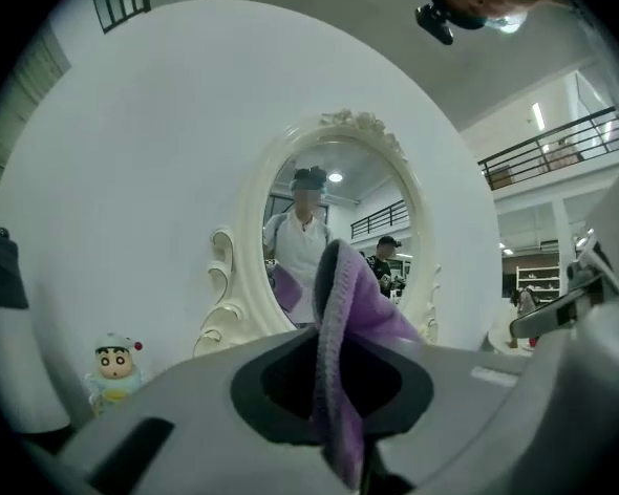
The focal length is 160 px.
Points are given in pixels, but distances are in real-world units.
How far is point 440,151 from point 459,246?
0.47m

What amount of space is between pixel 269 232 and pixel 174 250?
0.18 m

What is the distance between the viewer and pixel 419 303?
382 mm

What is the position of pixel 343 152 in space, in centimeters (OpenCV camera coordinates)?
(9.4, -27.3, 41.0)

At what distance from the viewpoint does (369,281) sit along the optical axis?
0.334 ft

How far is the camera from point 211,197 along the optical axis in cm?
26.0

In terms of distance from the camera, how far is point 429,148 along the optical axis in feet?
1.71

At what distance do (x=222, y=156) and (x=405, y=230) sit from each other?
530 millimetres

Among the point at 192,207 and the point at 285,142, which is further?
the point at 285,142

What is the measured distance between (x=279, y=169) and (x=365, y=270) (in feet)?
1.02

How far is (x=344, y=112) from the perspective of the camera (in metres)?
0.35

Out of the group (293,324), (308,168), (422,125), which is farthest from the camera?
(422,125)

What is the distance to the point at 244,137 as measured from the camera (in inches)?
11.38

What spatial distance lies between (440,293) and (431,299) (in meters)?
0.07

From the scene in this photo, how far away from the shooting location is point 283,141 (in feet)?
1.02

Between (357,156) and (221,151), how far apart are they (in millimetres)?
359

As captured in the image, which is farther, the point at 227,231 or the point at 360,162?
the point at 360,162

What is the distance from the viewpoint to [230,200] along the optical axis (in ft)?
0.89

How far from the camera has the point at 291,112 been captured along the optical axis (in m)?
0.33

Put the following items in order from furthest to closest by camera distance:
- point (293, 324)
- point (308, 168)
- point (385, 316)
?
point (308, 168) > point (293, 324) > point (385, 316)

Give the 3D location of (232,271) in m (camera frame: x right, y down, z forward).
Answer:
(-0.132, 0.040, 0.257)

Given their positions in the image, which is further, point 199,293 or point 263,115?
point 263,115

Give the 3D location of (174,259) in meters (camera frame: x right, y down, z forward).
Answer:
(-0.232, 0.019, 0.230)
